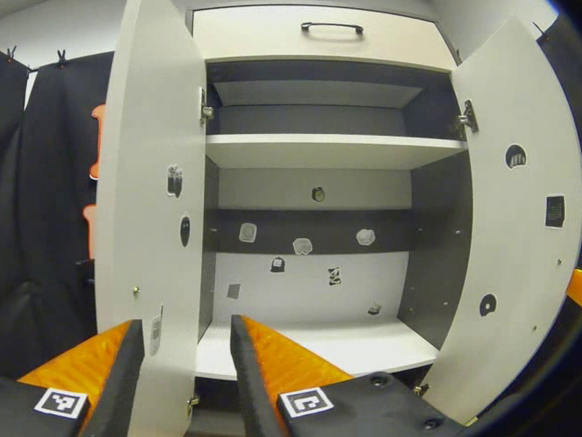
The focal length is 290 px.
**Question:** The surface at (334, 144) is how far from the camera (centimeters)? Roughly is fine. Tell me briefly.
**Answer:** Seen from the camera, the surface at (334, 144) lies at a depth of 42 centimeters.

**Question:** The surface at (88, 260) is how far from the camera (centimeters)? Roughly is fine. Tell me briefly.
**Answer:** Seen from the camera, the surface at (88, 260) lies at a depth of 75 centimeters.

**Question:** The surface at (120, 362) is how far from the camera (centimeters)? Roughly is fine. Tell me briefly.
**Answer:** Seen from the camera, the surface at (120, 362) lies at a depth of 9 centimeters.

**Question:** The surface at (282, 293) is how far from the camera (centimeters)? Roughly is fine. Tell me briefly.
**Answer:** Seen from the camera, the surface at (282, 293) lies at a depth of 69 centimeters.

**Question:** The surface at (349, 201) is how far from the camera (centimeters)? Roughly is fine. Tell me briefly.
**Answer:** Seen from the camera, the surface at (349, 201) lies at a depth of 67 centimeters.

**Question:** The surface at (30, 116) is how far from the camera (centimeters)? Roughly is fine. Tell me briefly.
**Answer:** Seen from the camera, the surface at (30, 116) lies at a depth of 62 centimeters.

